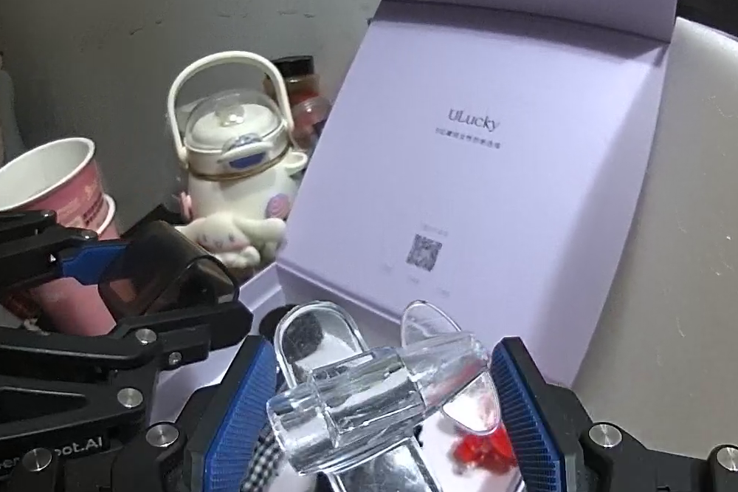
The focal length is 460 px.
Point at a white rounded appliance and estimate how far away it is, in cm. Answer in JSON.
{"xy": [235, 151], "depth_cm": 28.8}
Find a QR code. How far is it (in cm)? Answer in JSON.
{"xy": [423, 255], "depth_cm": 27.9}
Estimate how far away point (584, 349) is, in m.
0.226
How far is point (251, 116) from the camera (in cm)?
31.9
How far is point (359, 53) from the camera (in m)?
0.336
